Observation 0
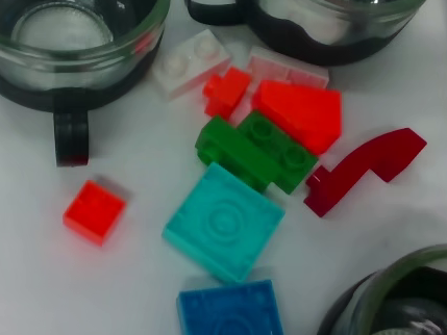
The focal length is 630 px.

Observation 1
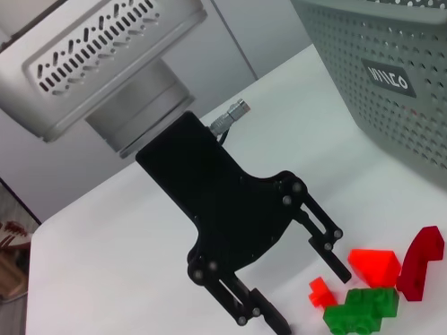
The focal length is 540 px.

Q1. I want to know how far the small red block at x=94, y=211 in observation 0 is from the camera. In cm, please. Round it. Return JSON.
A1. {"result_cm": 21}

